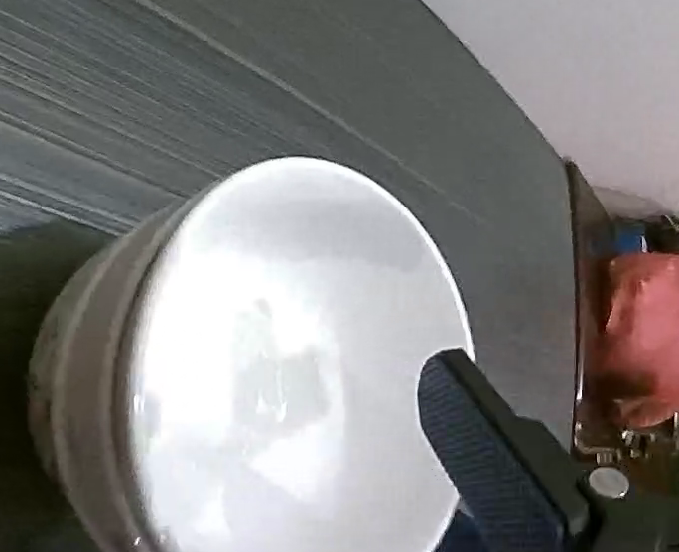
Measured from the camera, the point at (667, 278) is 108.7 centimetres away.
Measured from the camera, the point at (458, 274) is 47.7 centimetres away.
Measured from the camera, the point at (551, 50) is 76.6 centimetres away.
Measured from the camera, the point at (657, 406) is 106.3 centimetres away.
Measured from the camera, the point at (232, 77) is 29.6 centimetres away.
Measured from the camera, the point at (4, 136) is 20.0 centimetres away.
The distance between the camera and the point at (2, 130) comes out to 19.9 centimetres.
